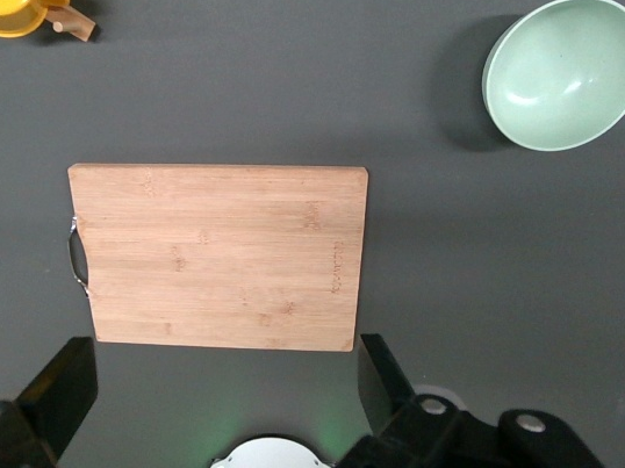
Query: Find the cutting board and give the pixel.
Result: (218, 258)
